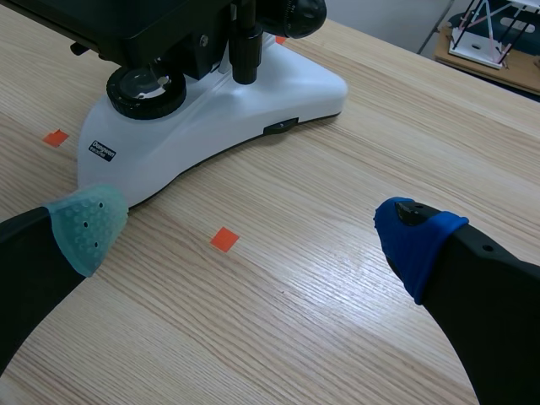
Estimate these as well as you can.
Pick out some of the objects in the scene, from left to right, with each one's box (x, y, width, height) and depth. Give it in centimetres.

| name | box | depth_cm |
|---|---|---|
| black and white microscope | [0, 0, 348, 207] | 30.6 |
| orange tape square | [43, 129, 25, 19] | 34.4 |
| orange tape square | [211, 227, 29, 25] | 30.5 |
| white metal frame | [449, 0, 91, 69] | 100.0 |

